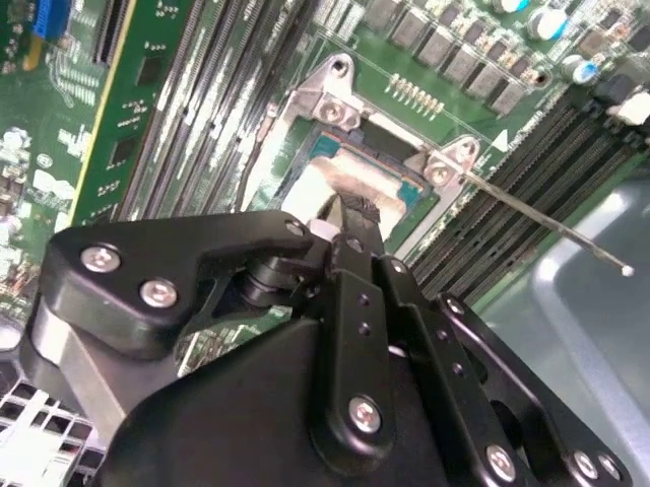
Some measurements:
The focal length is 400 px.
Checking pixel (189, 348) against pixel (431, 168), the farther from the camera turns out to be pixel (189, 348).
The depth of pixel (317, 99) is 0.139 m.
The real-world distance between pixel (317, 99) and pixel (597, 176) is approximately 0.111 m.
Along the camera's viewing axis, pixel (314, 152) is 0.146 m out.
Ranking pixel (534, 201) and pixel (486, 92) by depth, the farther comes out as pixel (534, 201).
